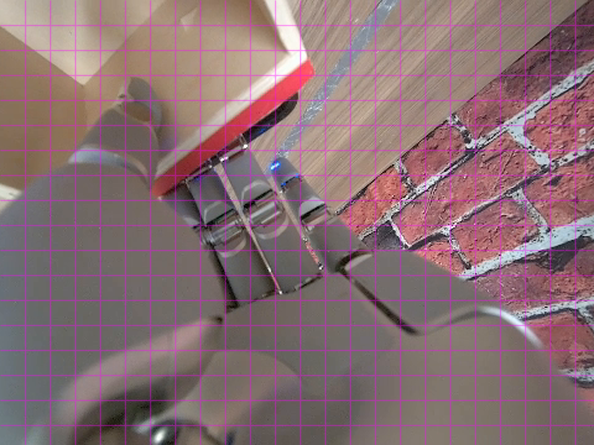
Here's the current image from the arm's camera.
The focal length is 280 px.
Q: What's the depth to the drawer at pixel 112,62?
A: 132 millimetres
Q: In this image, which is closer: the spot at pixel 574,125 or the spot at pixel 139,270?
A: The spot at pixel 139,270
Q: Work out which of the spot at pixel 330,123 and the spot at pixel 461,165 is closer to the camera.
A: The spot at pixel 330,123
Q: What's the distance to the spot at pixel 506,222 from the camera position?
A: 432 millimetres
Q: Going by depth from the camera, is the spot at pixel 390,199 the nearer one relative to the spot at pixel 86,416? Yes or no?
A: No
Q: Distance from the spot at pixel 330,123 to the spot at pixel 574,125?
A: 289 millimetres
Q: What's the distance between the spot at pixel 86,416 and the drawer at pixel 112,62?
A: 156 millimetres
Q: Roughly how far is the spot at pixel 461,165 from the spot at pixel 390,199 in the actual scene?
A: 113 millimetres
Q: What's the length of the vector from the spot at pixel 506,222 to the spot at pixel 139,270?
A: 497 millimetres
